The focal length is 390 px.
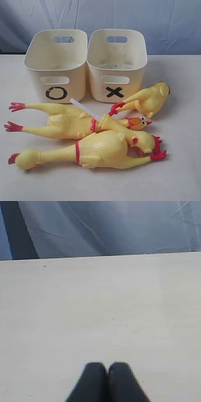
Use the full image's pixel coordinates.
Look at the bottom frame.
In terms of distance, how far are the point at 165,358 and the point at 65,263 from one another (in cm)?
30.8

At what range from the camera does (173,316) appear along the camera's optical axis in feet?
1.673

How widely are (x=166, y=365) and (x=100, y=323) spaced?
117 millimetres

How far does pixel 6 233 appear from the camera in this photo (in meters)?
1.051

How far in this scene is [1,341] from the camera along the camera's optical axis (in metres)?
0.496

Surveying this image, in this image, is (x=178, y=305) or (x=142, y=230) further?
(x=142, y=230)

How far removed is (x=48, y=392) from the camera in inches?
16.15

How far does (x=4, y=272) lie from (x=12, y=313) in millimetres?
149

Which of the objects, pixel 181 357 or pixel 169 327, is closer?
pixel 181 357

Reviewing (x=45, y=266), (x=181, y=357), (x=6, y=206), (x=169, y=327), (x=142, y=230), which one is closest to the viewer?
(x=181, y=357)

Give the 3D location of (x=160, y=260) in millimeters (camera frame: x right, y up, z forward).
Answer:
(101, 70, 663)

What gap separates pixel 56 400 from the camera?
0.399m

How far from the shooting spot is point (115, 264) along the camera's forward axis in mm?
666

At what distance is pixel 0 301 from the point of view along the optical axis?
1.932ft

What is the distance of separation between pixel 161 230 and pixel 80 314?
388mm

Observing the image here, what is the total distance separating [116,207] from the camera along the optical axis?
845 mm

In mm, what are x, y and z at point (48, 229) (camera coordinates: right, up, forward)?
(-131, 181, 976)

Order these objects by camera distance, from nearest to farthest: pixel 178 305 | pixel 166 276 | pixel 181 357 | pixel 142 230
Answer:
pixel 181 357
pixel 178 305
pixel 166 276
pixel 142 230

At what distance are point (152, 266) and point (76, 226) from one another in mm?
356

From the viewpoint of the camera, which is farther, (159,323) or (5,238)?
(5,238)

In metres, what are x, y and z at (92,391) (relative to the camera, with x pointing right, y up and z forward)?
(-0.002, -0.022, 0.097)

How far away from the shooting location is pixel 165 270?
2.051 ft

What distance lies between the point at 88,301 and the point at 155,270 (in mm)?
135
